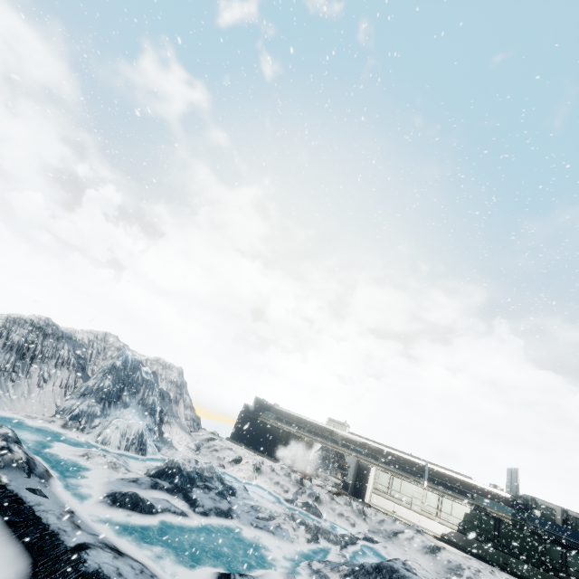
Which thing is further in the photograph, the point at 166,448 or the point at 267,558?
the point at 166,448

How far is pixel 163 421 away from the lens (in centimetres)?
2350

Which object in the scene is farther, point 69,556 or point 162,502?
point 162,502

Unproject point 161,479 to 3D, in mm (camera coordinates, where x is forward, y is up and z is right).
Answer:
(13859, -9117, -6128)

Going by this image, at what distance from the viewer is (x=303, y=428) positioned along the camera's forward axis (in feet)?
113

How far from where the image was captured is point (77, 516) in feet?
29.1

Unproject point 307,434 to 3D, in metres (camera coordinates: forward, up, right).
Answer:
(28.08, -14.08, 1.71)

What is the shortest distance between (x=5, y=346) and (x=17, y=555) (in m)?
15.9

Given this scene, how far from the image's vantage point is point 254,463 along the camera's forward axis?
2344 cm

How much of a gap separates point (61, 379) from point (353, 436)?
83.2ft

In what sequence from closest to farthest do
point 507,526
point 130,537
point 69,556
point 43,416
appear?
point 69,556, point 130,537, point 43,416, point 507,526

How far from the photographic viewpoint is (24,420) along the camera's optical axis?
51.0 ft

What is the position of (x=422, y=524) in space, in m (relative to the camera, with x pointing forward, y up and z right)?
(21.75, -17.64, 9.96)

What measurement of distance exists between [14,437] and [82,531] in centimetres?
680

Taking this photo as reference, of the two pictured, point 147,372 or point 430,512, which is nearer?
point 430,512

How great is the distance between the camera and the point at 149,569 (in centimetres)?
783

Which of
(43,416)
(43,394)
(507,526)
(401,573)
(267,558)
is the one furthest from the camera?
(507,526)

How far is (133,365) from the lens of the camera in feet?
80.2

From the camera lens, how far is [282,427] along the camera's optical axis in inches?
1140

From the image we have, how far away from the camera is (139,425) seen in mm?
18219

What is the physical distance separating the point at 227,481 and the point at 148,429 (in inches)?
300

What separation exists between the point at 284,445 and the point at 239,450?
4.41 metres

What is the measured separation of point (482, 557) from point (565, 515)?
23.2ft
